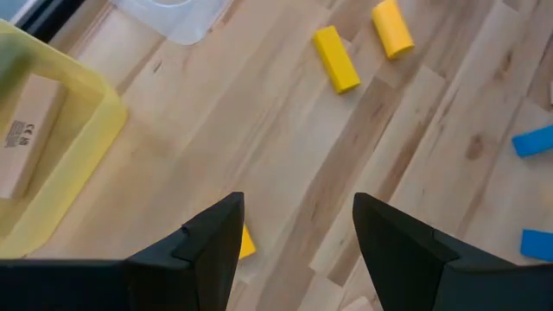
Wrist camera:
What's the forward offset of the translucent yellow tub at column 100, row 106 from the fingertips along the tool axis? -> 13.2cm
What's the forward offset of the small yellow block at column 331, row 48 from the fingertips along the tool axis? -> 24.4cm
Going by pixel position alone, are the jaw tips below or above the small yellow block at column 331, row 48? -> Below
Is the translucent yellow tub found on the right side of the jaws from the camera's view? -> No
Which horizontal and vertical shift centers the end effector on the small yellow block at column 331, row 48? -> Right: 4.9cm, then up: 6.4cm
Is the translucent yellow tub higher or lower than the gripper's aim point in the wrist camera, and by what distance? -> Up: 1.7cm
